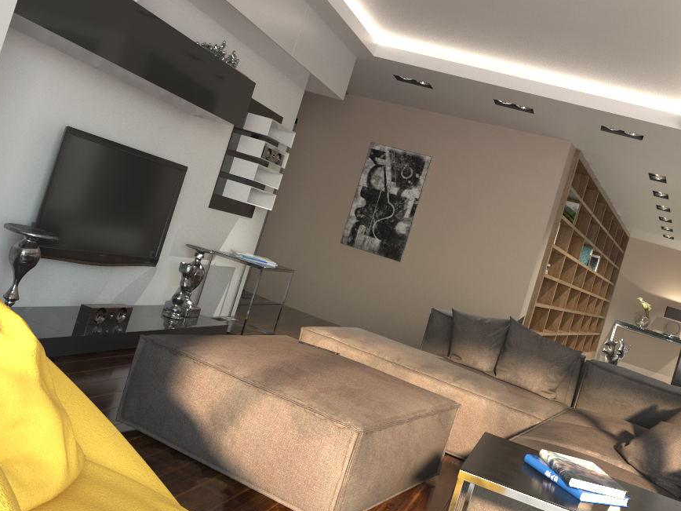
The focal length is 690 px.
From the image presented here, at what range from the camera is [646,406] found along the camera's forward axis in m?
3.85

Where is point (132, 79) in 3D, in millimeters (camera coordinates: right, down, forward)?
(-1121, -957, 3894)

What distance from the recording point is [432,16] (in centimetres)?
493

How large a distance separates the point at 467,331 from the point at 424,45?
266 centimetres

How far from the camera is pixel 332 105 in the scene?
26.0 ft

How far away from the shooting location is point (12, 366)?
1.19 meters

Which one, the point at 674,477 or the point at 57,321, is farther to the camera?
the point at 57,321

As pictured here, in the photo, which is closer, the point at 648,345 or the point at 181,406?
the point at 181,406

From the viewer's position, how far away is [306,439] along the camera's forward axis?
96.8 inches

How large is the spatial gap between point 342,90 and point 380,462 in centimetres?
410

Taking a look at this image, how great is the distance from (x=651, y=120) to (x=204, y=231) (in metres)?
3.55

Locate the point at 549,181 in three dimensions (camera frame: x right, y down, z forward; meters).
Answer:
(2.07, -0.73, 6.65)

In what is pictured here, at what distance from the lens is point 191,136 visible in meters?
4.89

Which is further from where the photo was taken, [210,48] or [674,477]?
[210,48]

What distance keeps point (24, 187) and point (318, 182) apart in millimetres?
4401

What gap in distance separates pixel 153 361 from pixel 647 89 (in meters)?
4.03

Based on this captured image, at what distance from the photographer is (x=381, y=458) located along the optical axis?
2548mm

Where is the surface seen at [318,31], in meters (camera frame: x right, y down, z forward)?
(-0.17, -1.71, 5.27)

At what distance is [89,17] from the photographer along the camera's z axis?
3.24m

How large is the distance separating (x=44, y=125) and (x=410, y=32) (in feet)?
9.64

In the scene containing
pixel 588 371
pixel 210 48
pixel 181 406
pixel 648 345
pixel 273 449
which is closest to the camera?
pixel 273 449

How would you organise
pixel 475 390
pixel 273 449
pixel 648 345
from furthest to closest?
pixel 648 345 → pixel 475 390 → pixel 273 449

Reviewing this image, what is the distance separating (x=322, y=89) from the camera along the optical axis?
231 inches
